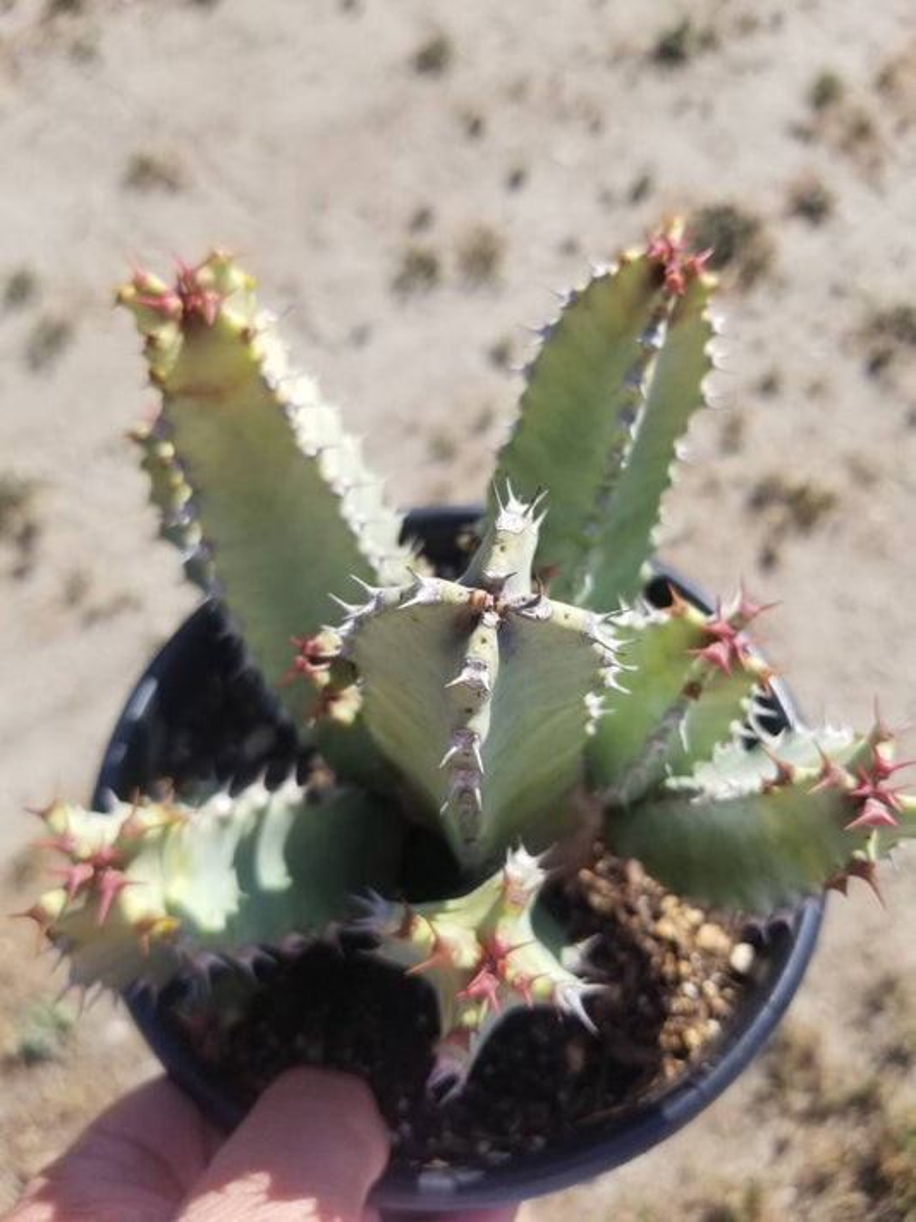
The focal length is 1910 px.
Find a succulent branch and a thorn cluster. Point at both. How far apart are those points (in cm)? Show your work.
Succulent branch: at (253, 466), depth: about 26.5 cm
Thorn cluster: at (676, 256), depth: about 25.8 cm
Gap in the image plane: about 6.4 cm
Depth gap = 26.5 - 25.8 = 0.7 cm
Straight-line distance = sqrt(gap in the image plane^2 + depth gap^2) = sqrt(6.4^2 + 0.7^2) = 6.4 cm
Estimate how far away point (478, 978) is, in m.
0.23
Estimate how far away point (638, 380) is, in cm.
26.2
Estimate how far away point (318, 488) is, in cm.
26.9
